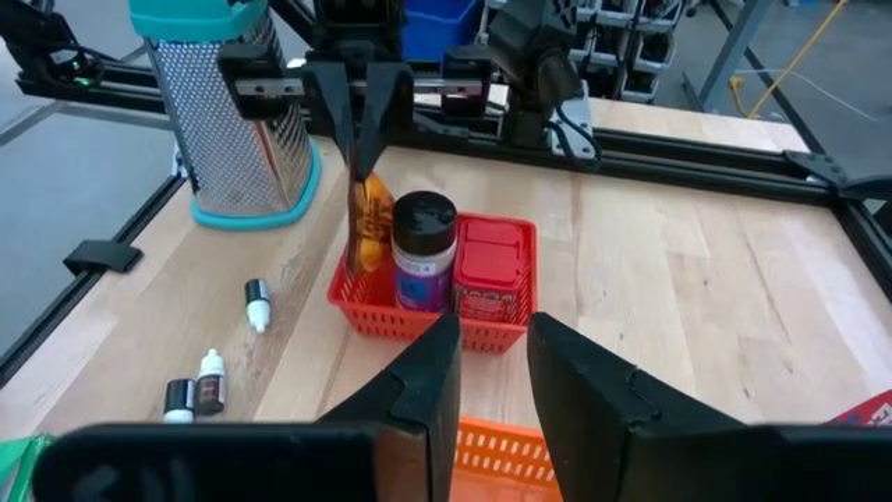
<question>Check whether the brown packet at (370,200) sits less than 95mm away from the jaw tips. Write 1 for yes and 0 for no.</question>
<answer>0</answer>
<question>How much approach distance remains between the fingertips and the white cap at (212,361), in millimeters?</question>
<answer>186mm.</answer>
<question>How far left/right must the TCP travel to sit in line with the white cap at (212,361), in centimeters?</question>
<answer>Left by 18.4cm.</answer>
